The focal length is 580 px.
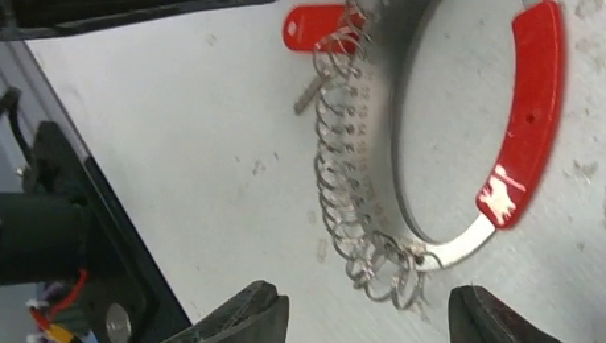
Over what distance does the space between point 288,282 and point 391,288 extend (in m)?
0.07

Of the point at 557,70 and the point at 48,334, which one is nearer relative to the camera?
the point at 557,70

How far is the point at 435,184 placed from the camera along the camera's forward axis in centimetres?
22.9

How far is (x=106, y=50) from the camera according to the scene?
429mm

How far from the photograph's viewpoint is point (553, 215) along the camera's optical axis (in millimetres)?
193

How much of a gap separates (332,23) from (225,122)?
0.09m

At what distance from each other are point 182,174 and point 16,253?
12.3 cm

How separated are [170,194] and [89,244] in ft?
0.29

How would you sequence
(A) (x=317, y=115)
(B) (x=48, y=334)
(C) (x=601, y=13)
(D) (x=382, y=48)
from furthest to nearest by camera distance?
(B) (x=48, y=334) > (A) (x=317, y=115) > (D) (x=382, y=48) > (C) (x=601, y=13)

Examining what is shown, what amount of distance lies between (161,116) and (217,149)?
62mm

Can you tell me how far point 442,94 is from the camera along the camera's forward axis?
9.00 inches

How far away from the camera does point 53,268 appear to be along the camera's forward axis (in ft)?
1.32

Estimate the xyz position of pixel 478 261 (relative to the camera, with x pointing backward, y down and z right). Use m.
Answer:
(-0.213, 0.035, 0.068)

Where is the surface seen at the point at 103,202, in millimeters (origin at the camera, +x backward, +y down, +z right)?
(-421, 23, -138)

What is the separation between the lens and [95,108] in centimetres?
43.9

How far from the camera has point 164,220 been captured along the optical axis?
0.37m

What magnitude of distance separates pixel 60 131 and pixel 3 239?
4.58 inches

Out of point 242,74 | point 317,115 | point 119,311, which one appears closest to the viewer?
point 317,115

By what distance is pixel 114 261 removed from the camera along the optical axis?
1.295ft

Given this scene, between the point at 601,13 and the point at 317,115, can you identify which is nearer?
the point at 601,13

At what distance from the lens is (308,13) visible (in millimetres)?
282

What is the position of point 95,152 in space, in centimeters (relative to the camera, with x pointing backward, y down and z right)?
(-43.8, -1.3, -14.8)

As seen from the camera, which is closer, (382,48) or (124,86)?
(382,48)
